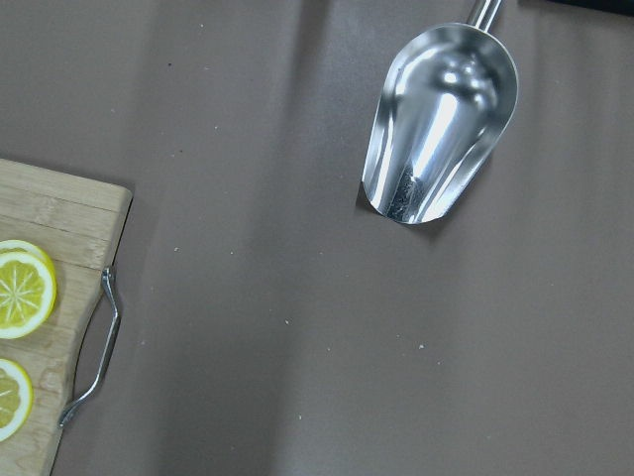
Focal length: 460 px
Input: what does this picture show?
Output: it shows a metal scoop and a wooden board with lemon slices on a brownish-grey surface, seen from above.
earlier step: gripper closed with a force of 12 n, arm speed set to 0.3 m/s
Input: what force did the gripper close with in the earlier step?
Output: the gripper closed with a force of 12 n.
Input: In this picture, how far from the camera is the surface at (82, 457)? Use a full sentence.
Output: From the viewpoint of this photo, the surface at (82, 457) is 13.0 in away.
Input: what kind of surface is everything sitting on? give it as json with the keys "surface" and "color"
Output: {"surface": "flat, smooth tabletop-like surface", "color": "brownish grey"}
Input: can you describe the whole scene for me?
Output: a shiny metal scoop lies on a plain brownish-grey surface, near the top right. on the left, partly out of view, there's a wooden cutting board with a metal handle and some lemon slices on it. a bit of something black shows at the top right corner.
